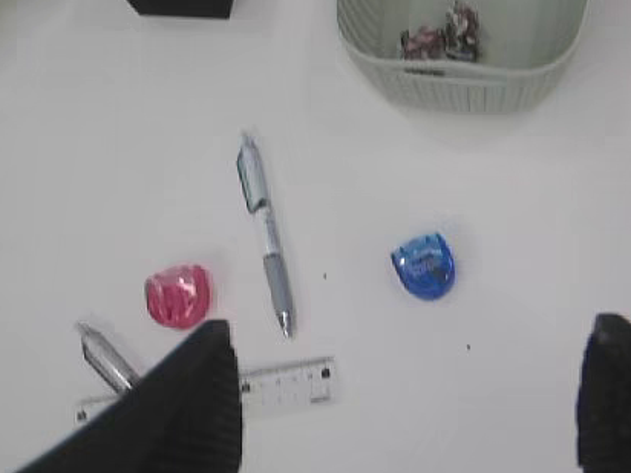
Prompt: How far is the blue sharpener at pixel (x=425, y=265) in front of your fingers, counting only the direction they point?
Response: 30.8 cm

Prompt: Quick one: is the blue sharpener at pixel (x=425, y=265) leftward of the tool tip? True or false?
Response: false

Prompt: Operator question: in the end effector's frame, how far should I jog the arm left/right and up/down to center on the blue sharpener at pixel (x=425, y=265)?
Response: 1.8 cm to the right / 17.1 cm down

